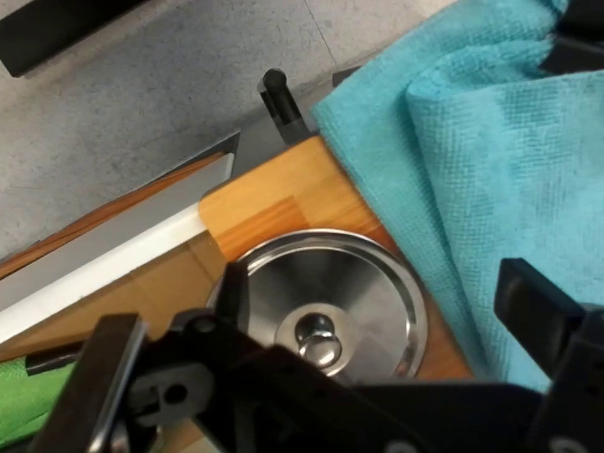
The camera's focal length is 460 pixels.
From the lens, the silver lid at (x=357, y=274) is about 19.1 cm away.
The camera depth at the spot at pixel (x=195, y=141) is 73.1 cm.
The range from the camera to the spot at pixel (x=582, y=187) is 17.8 cm.
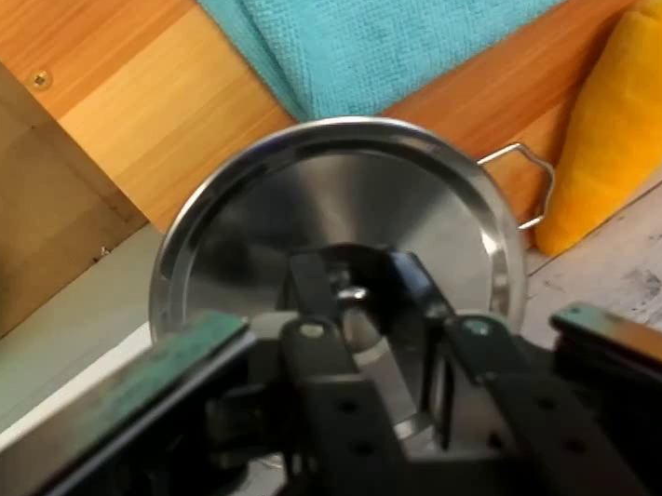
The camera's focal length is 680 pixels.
From the lens, the silver lid at (x=345, y=194) is about 17.6 cm away.
The camera depth at the spot at pixel (x=639, y=131) is 26.7 cm.
The range from the camera to the spot at pixel (x=91, y=30) is 22.6 cm.
